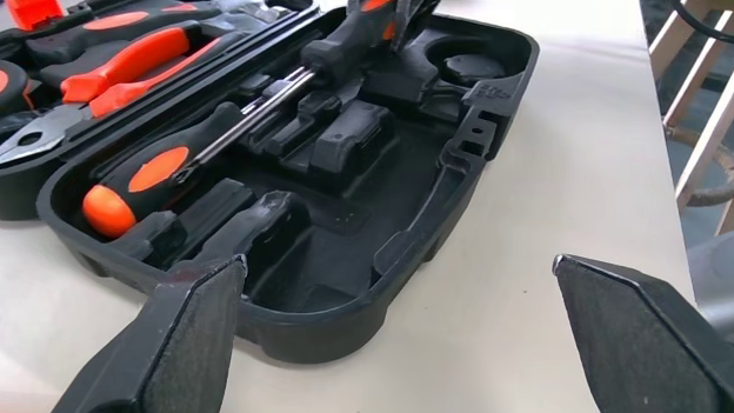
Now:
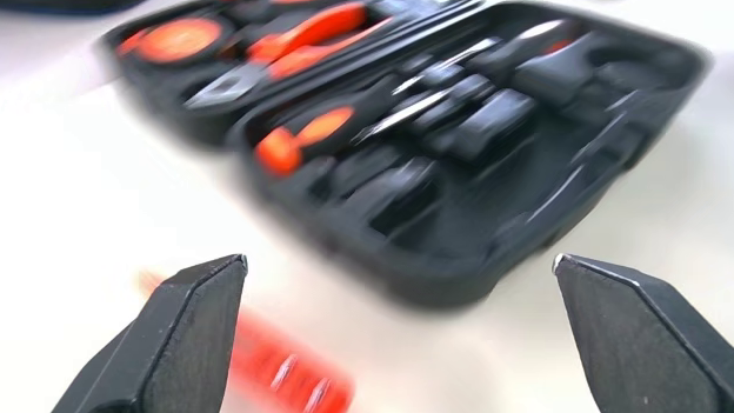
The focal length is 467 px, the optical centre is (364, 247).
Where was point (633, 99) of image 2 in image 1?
[478, 90]
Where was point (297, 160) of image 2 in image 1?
[131, 213]
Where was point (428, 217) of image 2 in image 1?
[299, 251]
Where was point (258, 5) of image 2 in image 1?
[58, 42]
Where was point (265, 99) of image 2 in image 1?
[78, 150]
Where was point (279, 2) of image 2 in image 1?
[84, 36]
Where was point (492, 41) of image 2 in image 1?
hidden
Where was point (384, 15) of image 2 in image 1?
[211, 37]
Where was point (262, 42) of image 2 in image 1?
[68, 84]
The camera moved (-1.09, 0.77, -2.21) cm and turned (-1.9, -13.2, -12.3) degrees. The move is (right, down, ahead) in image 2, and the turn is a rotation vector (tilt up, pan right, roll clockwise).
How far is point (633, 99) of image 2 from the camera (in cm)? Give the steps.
Match in image 1: (478, 90)
Lens distortion: small
Without the rotation = (478, 90) rotated by (1.9, 13.2, 12.3) degrees = (640, 100)
Parallax in x = 640 − 633 = 7 px, too small to triangulate
Estimated depth ≈ 23.1 cm
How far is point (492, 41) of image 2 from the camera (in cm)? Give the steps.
Match in image 1: hidden, so can't triangulate
Estimated depth ≈ 29.4 cm
